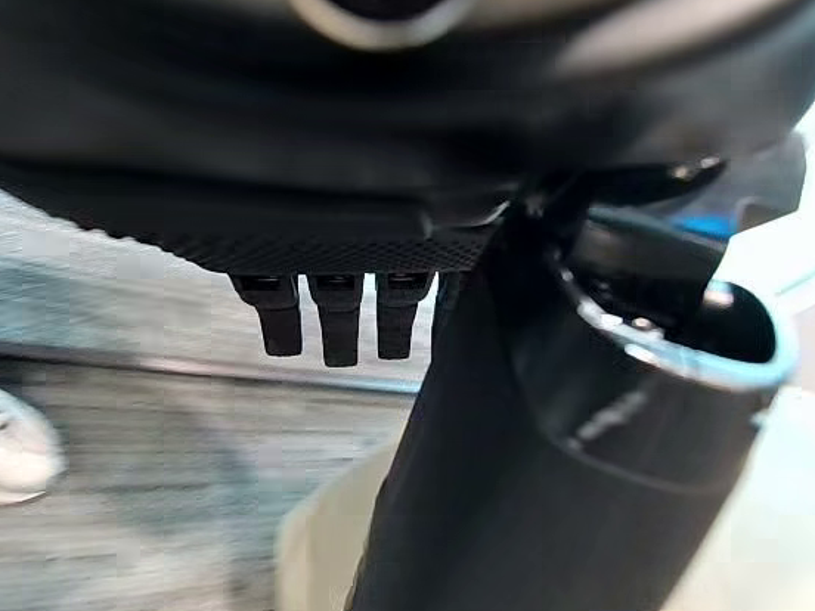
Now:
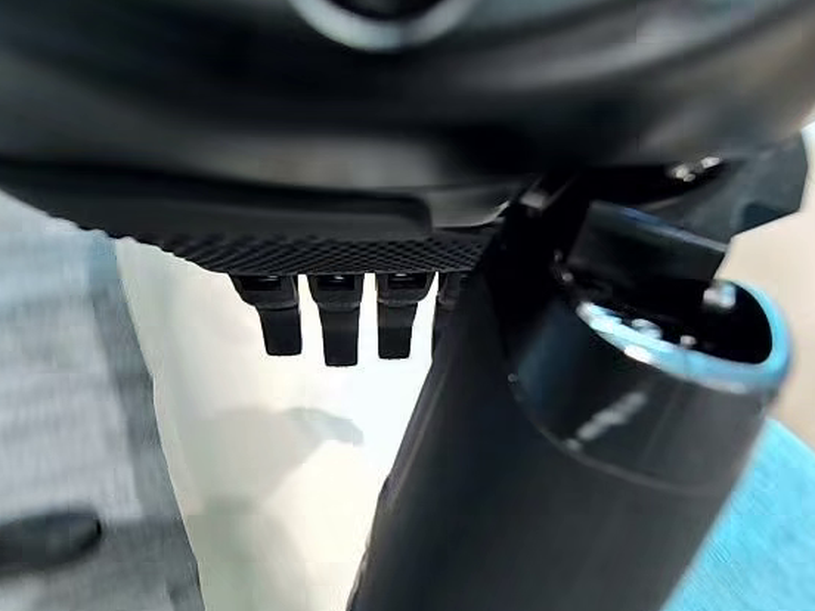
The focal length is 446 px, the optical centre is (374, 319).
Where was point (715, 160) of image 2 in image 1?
on the gripper
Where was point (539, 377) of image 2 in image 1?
on the gripper
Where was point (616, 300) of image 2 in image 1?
on the gripper
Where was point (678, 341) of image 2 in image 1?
on the gripper
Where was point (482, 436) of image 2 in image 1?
on the gripper
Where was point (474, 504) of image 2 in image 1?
on the gripper
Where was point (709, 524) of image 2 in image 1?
on the gripper
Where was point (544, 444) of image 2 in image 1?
on the gripper
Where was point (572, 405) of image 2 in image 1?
on the gripper
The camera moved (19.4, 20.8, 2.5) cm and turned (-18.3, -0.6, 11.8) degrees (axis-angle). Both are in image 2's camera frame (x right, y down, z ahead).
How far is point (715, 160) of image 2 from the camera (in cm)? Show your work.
Same point in image 1: it moves with the camera, so can't triangulate
Estimated depth ≈ 5.9 cm
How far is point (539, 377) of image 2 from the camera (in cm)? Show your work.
Same point in image 1: it moves with the camera, so can't triangulate
Estimated depth ≈ 6.5 cm
